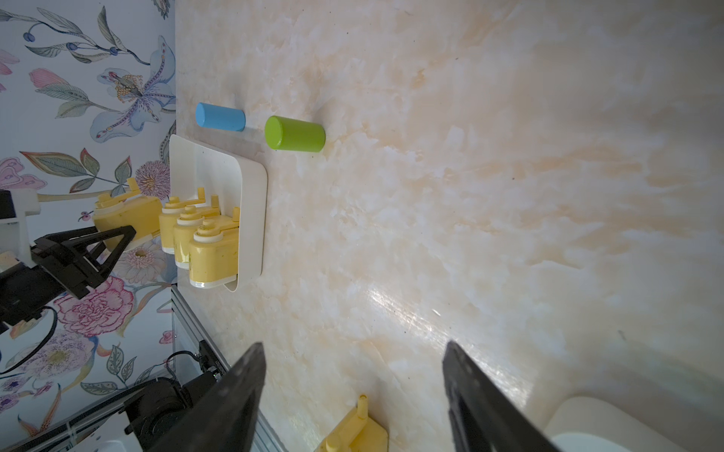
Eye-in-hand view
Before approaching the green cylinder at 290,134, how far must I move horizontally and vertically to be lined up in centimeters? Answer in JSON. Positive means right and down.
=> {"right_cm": -6.3, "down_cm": -4.6}
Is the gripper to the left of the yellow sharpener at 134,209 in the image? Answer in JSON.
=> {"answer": false}
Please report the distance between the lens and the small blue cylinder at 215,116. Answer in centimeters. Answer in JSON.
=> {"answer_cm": 34.2}
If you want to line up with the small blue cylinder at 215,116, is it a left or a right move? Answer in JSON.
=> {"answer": "left"}
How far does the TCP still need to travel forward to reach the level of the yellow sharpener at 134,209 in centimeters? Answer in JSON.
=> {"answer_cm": 28.5}
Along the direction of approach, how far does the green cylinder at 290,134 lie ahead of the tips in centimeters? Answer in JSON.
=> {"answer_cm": 18.7}
